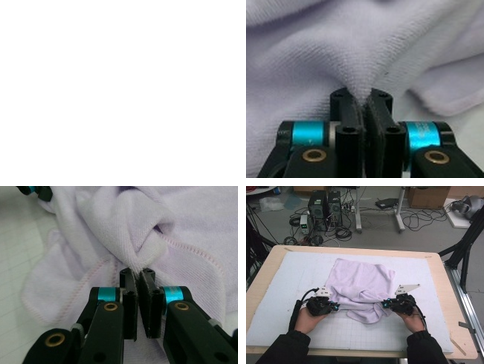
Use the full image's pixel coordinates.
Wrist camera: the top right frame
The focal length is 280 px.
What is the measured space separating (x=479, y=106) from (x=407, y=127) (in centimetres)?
9.2

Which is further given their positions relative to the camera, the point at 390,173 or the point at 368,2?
the point at 368,2

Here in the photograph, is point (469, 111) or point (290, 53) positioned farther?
point (469, 111)

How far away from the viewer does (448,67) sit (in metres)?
0.17

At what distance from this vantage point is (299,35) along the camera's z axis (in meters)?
0.11

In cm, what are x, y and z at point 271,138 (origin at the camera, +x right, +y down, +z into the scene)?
(-3.4, 1.8, 9.6)

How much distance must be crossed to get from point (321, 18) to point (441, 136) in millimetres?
75

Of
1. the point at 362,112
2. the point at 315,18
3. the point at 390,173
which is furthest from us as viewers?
the point at 315,18

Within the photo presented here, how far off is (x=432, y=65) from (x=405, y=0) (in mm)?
37

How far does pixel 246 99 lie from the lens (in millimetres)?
113

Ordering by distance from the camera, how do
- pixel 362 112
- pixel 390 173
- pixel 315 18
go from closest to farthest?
pixel 390 173
pixel 362 112
pixel 315 18

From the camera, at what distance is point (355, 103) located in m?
0.10

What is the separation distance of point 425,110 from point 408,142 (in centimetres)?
6.8

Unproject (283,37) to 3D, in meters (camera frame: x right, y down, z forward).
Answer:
(-0.036, -0.023, 0.123)

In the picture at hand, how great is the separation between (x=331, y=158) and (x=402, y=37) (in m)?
0.07

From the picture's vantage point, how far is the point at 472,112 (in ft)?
0.53

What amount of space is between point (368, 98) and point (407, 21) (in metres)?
0.04

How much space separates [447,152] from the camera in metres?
0.08

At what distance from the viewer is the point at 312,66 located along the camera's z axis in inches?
4.39

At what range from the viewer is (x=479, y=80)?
16.7cm

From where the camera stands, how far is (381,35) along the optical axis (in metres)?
0.12

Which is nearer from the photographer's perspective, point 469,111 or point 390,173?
point 390,173

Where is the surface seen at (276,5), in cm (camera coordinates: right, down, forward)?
(-3.8, -3.6, 11.8)
